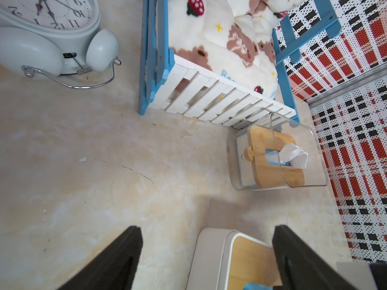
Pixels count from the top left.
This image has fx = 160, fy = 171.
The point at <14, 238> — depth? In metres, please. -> ~0.155 m.
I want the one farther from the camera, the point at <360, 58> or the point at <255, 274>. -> The point at <360, 58>.
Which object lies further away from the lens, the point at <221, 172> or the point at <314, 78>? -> The point at <314, 78>.
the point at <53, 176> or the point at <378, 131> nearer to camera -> The point at <53, 176>.
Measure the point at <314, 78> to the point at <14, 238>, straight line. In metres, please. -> ~0.856 m.
